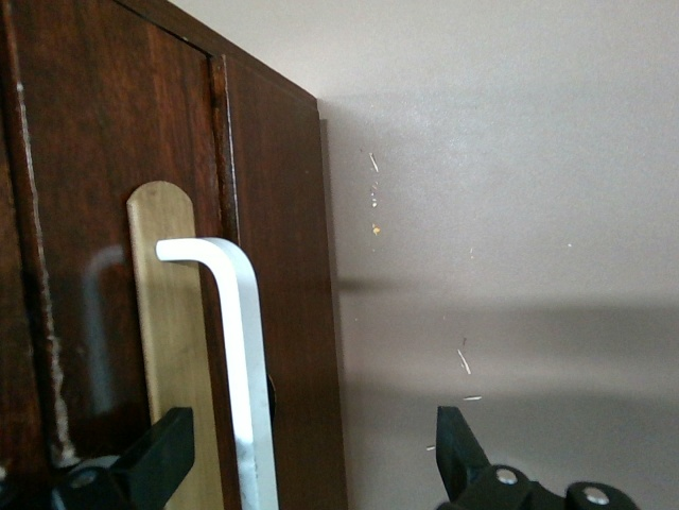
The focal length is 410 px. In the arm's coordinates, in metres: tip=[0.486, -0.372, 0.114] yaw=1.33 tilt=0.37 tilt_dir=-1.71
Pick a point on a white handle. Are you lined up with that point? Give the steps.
White handle: pixel (245, 351)
Where the gripper would land: (393, 329)
Offset right in the picture ≈ -0.012 m
Offset up in the picture ≈ 0.035 m, after correcting for the viewing angle (in raw pixels, the point is below the landing spot)
Picture right, in the arm's axes = (cos(yaw), sin(yaw)) = (cos(1.33), sin(1.33)) = (0.238, 0.971)
Picture up, in the arm's axes = (-sin(yaw), cos(yaw)) = (-0.971, 0.238)
Move = offset right × picture right + offset up × picture up = -0.012 × (0.238, 0.971) + 0.035 × (-0.971, 0.238) = (-0.037, -0.003) m
Target = tip + move = (0.486, -0.372) + (-0.037, -0.003) = (0.449, -0.375) m
Length of the move = √((-0.037)² + (-0.003)²) = 0.037 m
Lined up (within 0.02 m)? 0.037 ≥ 0.02, so no
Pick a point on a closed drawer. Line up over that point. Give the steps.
Closed drawer: pixel (107, 213)
Where the gripper would land: (393, 329)
Offset right in the picture ≈ -0.047 m
Offset up in the picture ≈ 0.081 m
Picture right, in the arm's axes = (cos(yaw), sin(yaw)) = (cos(1.33), sin(1.33)) = (0.238, 0.971)
Picture up, in the arm's axes = (-sin(yaw), cos(yaw)) = (-0.971, 0.238)
Move = offset right × picture right + offset up × picture up = -0.047 × (0.238, 0.971) + 0.081 × (-0.971, 0.238) = (-0.090, -0.026) m
Target = tip + move = (0.486, -0.372) + (-0.090, -0.026) = (0.396, -0.398) m
Length of the move = √((-0.090)² + (-0.026)²) = 0.094 m
Already lined up (within 0.02 m)? 0.094 ≥ 0.02, so no
